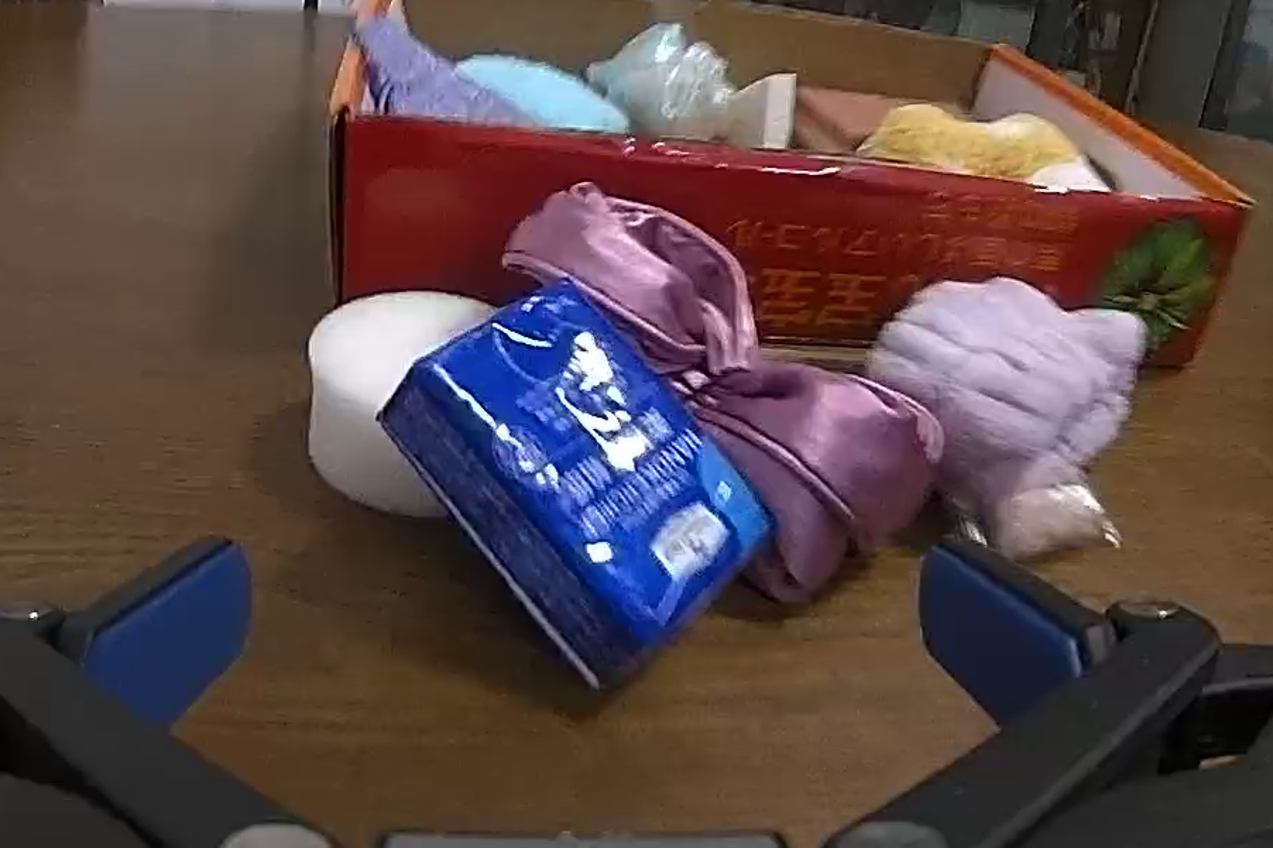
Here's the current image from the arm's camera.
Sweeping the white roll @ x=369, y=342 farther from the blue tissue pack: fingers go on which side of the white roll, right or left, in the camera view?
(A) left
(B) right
B
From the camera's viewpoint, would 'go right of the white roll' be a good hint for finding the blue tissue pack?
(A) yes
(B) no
A
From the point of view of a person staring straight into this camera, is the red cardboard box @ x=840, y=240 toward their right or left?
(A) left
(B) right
A
